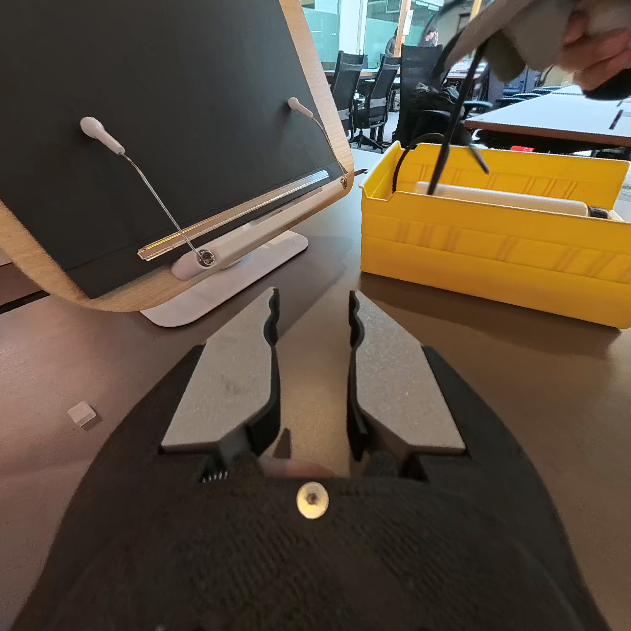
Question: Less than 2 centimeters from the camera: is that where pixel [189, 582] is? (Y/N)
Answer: N

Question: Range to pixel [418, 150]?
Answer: Somewhere near 38.3 centimeters.

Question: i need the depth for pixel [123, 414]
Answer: I'd estimate 19.4 centimeters.

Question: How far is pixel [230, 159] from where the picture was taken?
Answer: 21.2 centimeters, roughly.

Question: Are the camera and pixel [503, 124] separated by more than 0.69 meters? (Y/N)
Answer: Y

